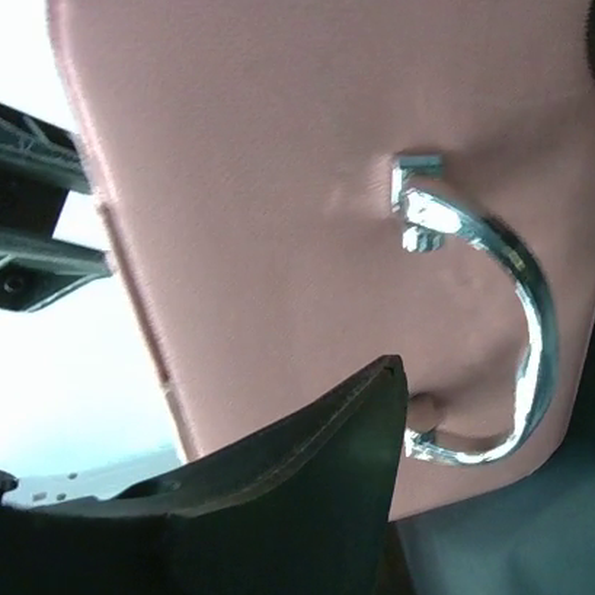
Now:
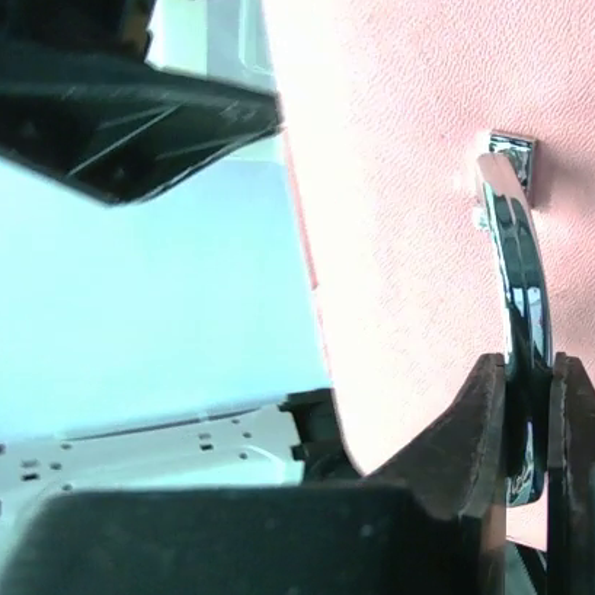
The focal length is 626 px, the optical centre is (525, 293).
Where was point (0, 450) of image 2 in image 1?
[15, 486]
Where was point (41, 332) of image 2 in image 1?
[105, 358]
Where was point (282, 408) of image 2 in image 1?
hidden
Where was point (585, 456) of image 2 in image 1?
on the gripper
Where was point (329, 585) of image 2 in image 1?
on the gripper
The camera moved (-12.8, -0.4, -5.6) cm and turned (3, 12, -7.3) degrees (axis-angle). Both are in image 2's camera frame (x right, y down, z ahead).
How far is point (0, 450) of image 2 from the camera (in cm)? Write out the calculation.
In image 1: (15, 486)
Lens distortion: too large to triangulate
Estimated depth ≈ 42.5 cm
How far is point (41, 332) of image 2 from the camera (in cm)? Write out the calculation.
In image 1: (105, 358)
Lens distortion: too large to triangulate
Estimated depth ≈ 67.1 cm
